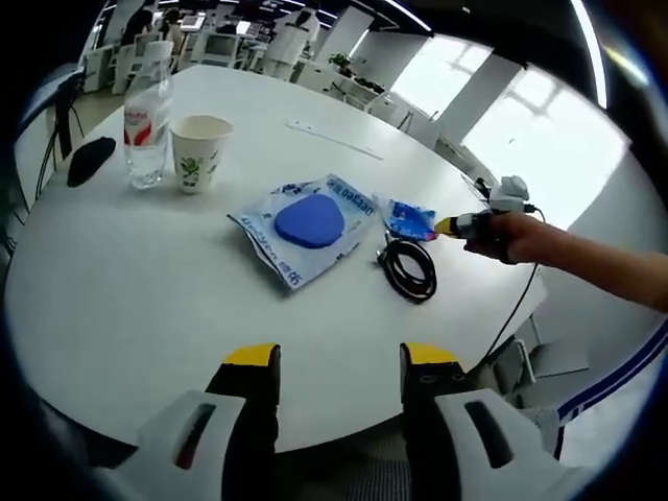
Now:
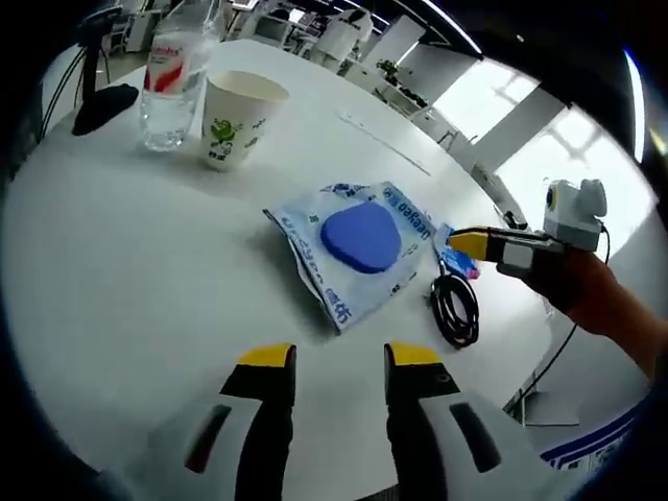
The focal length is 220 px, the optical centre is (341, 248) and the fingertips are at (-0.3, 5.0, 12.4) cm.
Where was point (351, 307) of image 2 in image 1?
[301, 273]
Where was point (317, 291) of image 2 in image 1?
[273, 265]
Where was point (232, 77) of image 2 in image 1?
[189, 124]
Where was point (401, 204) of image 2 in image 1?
[343, 190]
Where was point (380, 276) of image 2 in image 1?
[326, 249]
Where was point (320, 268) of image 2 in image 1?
[274, 249]
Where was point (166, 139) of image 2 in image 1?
[148, 178]
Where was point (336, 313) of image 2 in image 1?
[289, 278]
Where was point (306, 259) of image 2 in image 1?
[261, 244]
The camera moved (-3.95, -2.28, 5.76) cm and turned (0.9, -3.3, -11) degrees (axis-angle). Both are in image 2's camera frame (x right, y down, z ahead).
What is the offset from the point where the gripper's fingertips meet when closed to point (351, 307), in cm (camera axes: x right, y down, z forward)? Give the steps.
Same point in image 1: (301, 273)
Lens distortion: small
Without the rotation = (301, 273) rotated by (-0.9, 3.3, 11) degrees = (310, 269)
Shift in x = 310 - 351 = -41 px
Pixels from centre = 310 - 341 = -31 px
Depth = (focal length · move right - pixels from centre · move ahead) / shift = (220 · (-3.95) - (-31) · 5.76) / (-41) = (-869 - (-178.56)) / (-41) = -690.44 / (-41) = 16.8 cm
Right of the camera = (x - centre x) · depth / focal length = (351 - 341) · 16.8 / 220 = 0.8 cm
Down from the camera = (y - centre y) · depth / focal length = (307 - 248) · 16.8 / 220 = 4.5 cm
From the fingertips = (right, down, depth) - fingertips = (0.8, 4.5, 16.8) - (-0.3, 5.0, 12.4) = (1.1, -0.5, 4.4) cm
If I closed now, would that point be between the fingertips? no
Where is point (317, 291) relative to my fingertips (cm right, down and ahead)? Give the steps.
Same point in image 1: (273, 265)
Lens distortion: small
Without the rotation = (273, 265) rotated by (-0.9, 3.3, 11) degrees = (284, 256)
Shift in y = 256 - 291 = -35 px
Pixels from centre = 256 - 248 = 8 px
Depth = (focal length · move down - pixels from centre · move ahead) / shift = (220 · (-2.28) - 8 · 5.76) / (-35) = (-501.6 - 46.08) / (-35) = -547.68 / (-35) = 15.6 cm
Right of the camera = (x - centre x) · depth / focal length = (317 - 341) · 15.6 / 220 = -1.7 cm
Down from the camera = (y - centre y) · depth / focal length = (291 - 248) · 15.6 / 220 = 3.0 cm
From the fingertips = (right, down, depth) - fingertips = (-1.7, 3.0, 15.6) - (-0.3, 5.0, 12.4) = (-1.4, -2.0, 3.2) cm
If I closed now, would that point be between the fingertips? no
